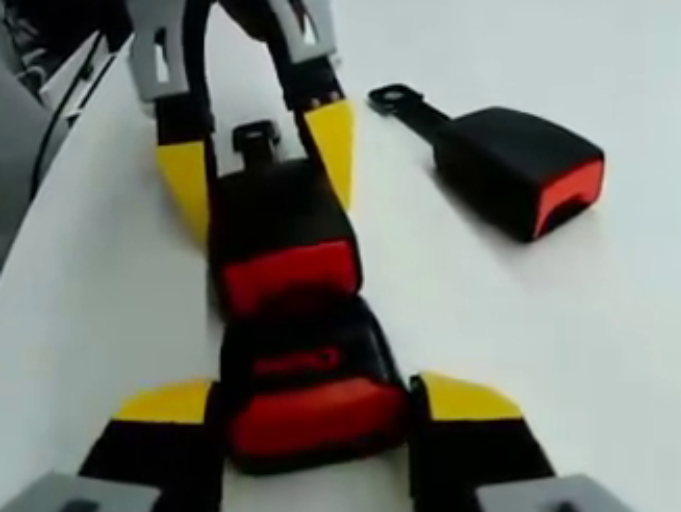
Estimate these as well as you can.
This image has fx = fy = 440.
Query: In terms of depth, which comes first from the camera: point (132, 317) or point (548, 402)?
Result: Point (548, 402)
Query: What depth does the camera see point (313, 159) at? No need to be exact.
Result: 0.19 m
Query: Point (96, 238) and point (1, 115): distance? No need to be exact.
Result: 0.17 m
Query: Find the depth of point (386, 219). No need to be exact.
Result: 0.19 m
